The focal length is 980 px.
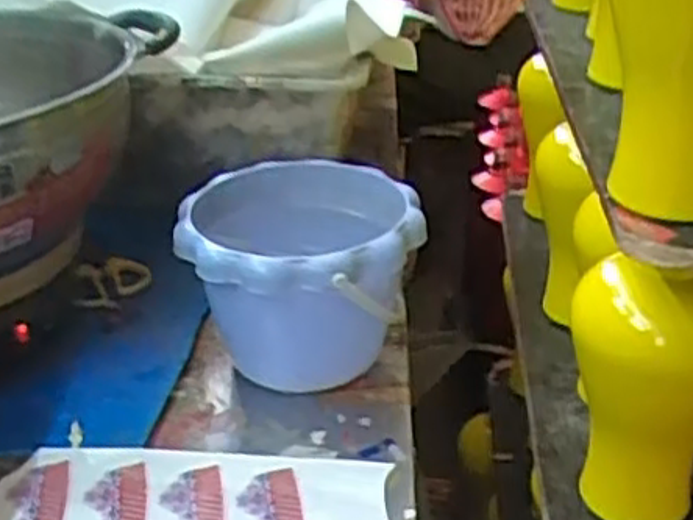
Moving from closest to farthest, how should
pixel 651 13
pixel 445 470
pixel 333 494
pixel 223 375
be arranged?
pixel 651 13 → pixel 333 494 → pixel 223 375 → pixel 445 470

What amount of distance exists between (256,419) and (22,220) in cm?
19.5

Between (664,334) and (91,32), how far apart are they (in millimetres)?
445

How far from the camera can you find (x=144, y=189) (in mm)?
804

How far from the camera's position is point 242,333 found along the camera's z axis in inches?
24.74

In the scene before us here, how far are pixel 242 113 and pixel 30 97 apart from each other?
17.6cm

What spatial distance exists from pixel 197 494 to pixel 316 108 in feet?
1.350

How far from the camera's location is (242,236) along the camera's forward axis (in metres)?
0.695

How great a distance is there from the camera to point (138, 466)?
0.580 metres

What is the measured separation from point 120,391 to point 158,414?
0.036m

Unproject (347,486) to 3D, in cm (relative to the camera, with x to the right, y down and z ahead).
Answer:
(0.0, 13.2, 57.3)

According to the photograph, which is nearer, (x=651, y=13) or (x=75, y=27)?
(x=651, y=13)

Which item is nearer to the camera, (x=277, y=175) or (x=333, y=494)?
(x=333, y=494)

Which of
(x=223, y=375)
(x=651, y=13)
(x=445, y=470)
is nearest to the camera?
(x=651, y=13)

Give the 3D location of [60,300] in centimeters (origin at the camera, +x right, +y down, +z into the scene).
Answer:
(-21.3, 3.0, 71.9)

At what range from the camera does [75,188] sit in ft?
2.017

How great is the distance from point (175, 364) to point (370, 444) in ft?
0.502

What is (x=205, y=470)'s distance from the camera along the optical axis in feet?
1.891

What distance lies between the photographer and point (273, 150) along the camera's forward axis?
0.878 meters

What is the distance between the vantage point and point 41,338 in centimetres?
68.1

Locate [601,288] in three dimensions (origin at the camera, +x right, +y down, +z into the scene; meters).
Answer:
(0.153, 0.017, 0.597)

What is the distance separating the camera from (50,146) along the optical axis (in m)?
0.578

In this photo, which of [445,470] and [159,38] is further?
[445,470]
